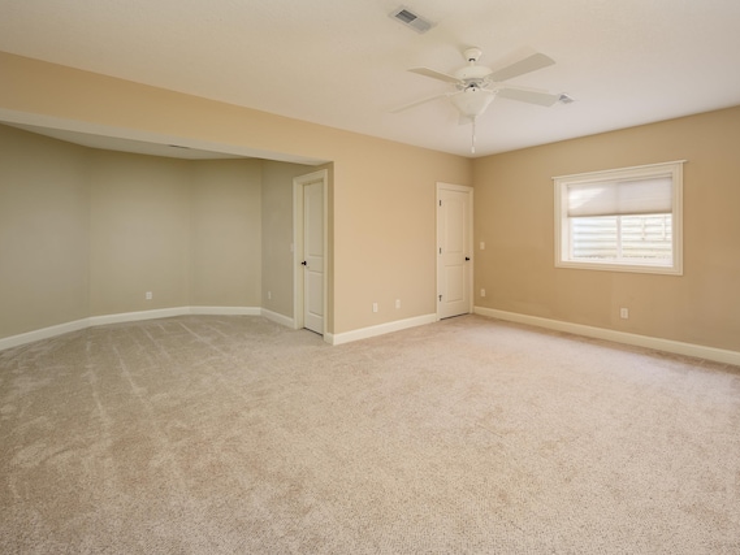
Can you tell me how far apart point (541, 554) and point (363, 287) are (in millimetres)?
3728

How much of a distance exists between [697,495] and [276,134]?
14.6 feet

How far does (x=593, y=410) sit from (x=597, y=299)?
2.56 meters

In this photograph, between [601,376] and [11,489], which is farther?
[601,376]

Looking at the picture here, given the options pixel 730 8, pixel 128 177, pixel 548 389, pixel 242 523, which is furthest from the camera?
pixel 128 177

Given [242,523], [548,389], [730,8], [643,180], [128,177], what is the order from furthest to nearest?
[128,177]
[643,180]
[548,389]
[730,8]
[242,523]

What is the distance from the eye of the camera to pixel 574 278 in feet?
16.9

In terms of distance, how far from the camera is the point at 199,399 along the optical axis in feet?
10.3

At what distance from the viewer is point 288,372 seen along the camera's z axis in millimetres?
3782

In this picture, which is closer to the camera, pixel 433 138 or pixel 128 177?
pixel 433 138

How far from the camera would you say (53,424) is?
9.00ft

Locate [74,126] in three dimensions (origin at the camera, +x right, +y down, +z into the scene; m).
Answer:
(-2.48, -1.27, 3.26)

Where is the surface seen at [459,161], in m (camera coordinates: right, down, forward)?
(1.50, -1.92, 6.20)

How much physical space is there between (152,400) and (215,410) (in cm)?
59

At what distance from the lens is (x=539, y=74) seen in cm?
307

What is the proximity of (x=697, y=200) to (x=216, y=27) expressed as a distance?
491 cm

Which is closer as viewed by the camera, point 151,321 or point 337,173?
point 337,173

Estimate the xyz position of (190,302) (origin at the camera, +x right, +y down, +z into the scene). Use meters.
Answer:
(-3.11, 0.43, 6.67)

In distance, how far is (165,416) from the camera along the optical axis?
112 inches

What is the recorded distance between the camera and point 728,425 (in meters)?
2.57

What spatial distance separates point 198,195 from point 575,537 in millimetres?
6731

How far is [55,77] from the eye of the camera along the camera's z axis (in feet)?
9.94

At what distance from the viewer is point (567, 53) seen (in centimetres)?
273
